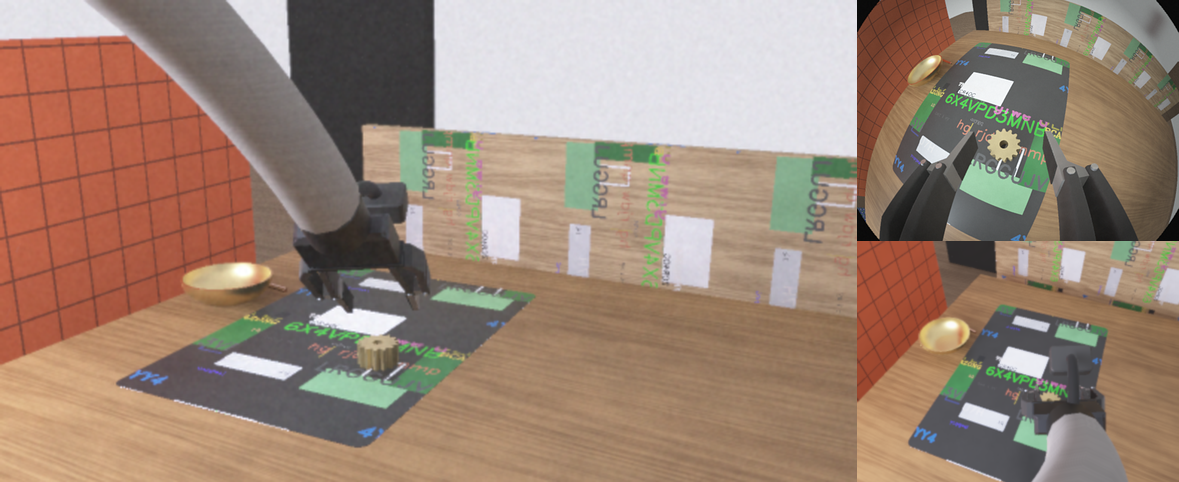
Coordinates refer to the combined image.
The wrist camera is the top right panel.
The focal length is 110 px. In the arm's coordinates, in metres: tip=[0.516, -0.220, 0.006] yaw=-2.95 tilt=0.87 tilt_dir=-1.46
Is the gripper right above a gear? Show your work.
Gear: at (1002, 139)
Where the gripper would land, going straight down: (1009, 150)
Gap right in the image ≈ -0.010 m
Gap up in the image ≈ 0.013 m
Image right, in the arm's axes = (cos(yaw), sin(yaw)) = (cos(-2.95), sin(-2.95)) = (-0.982, -0.190)
Image up, in the arm's axes = (-sin(yaw), cos(yaw)) = (0.190, -0.982)
Move = gap right × image right + gap up × image up = -0.010 × (-0.982, -0.190) + 0.013 × (0.190, -0.982) = (0.012, -0.011) m
Goal = tip + move = (0.516, -0.220) + (0.012, -0.011) = (0.528, -0.231) m
Distance to move = √(0.012² + (-0.011)²) = 0.016 m
Lined up (within 0.02 m)? 0.016 < 0.02, so yes
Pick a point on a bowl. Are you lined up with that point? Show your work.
Bowl: at (924, 71)
Where the gripper would land, going straight down: (1009, 150)
Gap right in the image ≈ -0.260 m
Gap up in the image ≈ 0.203 m
Image right, in the arm's axes = (cos(yaw), sin(yaw)) = (cos(-2.95), sin(-2.95)) = (-0.982, -0.190)
Image up, in the arm's axes = (-sin(yaw), cos(yaw)) = (0.190, -0.982)
Move = gap right × image right + gap up × image up = -0.260 × (-0.982, -0.190) + 0.203 × (0.190, -0.982) = (0.294, -0.150) m
Goal = tip + move = (0.516, -0.220) + (0.294, -0.150) = (0.810, -0.370) m
Distance to move = √(0.294² + (-0.150)²) = 0.330 m
Lined up (within 0.02 m)? 0.330 ≥ 0.02, so no
